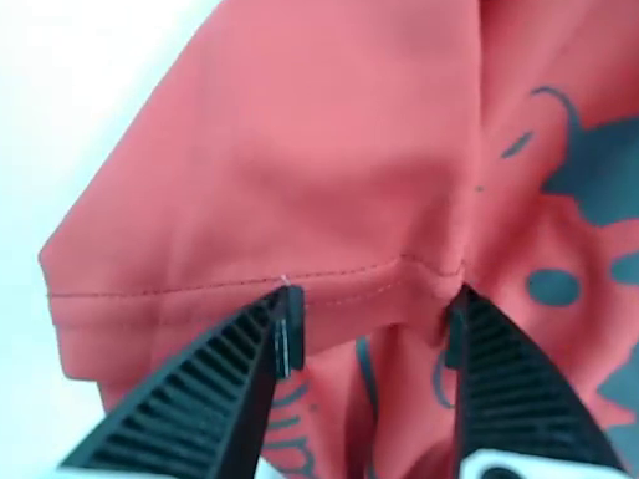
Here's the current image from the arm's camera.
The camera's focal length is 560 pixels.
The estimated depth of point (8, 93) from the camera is 135mm.
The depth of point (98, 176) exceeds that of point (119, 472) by 53mm.
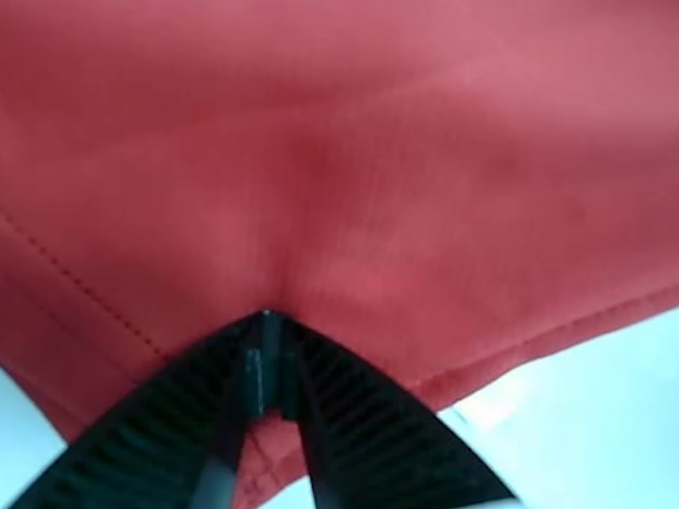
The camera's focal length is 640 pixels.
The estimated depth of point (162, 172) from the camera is 122mm.
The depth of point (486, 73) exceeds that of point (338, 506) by 43mm.
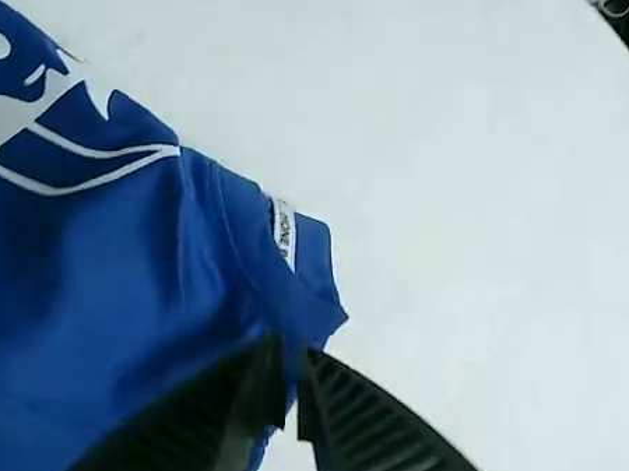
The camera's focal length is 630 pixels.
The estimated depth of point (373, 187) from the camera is 302mm.
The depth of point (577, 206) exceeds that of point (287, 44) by 55mm.
